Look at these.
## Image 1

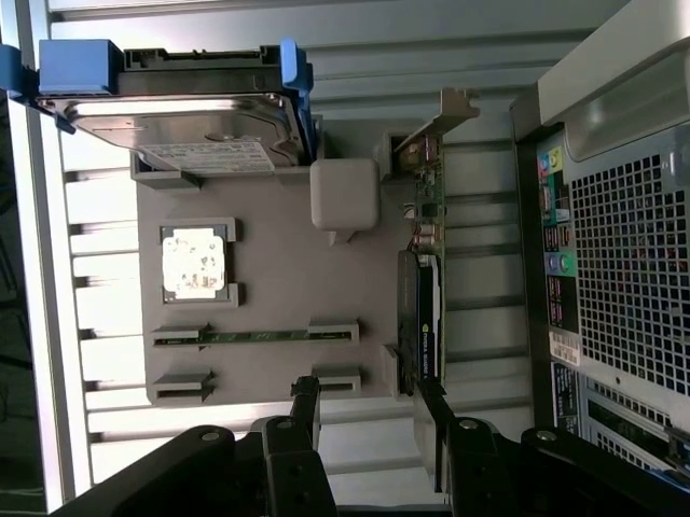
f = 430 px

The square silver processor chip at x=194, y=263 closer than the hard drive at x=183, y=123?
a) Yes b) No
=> b)
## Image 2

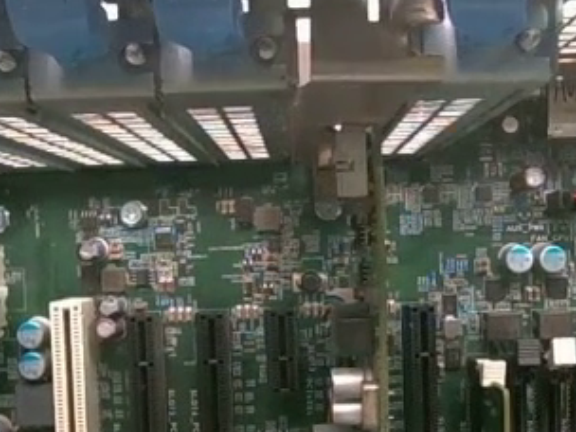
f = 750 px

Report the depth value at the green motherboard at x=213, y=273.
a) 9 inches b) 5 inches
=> a)
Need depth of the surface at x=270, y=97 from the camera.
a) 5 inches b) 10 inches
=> a)
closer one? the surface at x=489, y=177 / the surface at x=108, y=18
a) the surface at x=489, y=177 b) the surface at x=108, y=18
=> b)
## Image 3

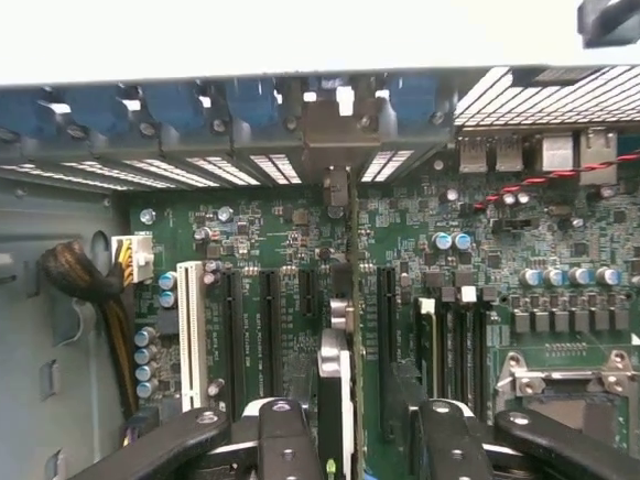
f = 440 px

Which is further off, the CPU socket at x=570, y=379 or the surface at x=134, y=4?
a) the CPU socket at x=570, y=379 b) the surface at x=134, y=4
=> a)
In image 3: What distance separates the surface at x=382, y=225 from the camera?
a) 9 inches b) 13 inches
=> a)
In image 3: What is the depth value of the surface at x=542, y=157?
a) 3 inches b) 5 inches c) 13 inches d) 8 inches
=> d)
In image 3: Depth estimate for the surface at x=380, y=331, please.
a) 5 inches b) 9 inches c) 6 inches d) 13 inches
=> b)
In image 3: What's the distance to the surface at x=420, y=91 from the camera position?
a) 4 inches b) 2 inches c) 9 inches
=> a)
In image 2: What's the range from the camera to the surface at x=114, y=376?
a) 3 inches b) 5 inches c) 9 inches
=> c)
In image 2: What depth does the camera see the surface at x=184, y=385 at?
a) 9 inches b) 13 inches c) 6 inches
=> a)
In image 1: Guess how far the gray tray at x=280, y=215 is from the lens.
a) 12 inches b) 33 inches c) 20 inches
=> a)
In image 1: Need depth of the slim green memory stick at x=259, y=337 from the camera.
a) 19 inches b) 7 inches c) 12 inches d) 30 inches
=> c)
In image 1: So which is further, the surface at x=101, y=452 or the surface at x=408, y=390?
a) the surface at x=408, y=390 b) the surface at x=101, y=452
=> b)
